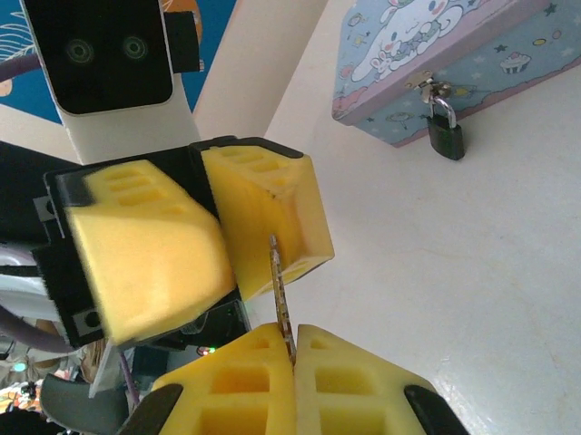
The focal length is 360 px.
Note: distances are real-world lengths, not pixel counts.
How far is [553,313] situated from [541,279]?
20 millimetres

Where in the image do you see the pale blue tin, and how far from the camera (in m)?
(428, 54), 0.234 m

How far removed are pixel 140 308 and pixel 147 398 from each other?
0.072 ft

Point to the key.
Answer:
(280, 299)

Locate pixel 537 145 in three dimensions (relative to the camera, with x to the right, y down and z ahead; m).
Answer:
(0.163, -0.046, 0.229)

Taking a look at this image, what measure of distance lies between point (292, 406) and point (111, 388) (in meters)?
1.108

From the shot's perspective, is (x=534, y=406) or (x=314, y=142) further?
(x=314, y=142)

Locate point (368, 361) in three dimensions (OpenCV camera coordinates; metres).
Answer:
(0.016, 0.030, 0.072)

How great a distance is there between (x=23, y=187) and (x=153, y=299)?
161mm

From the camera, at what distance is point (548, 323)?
0.197 m

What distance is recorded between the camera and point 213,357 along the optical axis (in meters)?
0.074

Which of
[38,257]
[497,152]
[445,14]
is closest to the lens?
[38,257]

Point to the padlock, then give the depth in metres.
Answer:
[447,136], 0.267 metres

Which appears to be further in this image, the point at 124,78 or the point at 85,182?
the point at 124,78

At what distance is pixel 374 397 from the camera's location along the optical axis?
6.1cm

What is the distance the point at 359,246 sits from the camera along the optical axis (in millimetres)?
353

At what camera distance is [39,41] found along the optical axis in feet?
0.393

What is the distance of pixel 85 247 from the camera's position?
0.079m

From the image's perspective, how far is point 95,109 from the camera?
0.136 meters

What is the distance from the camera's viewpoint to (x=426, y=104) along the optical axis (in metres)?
0.277
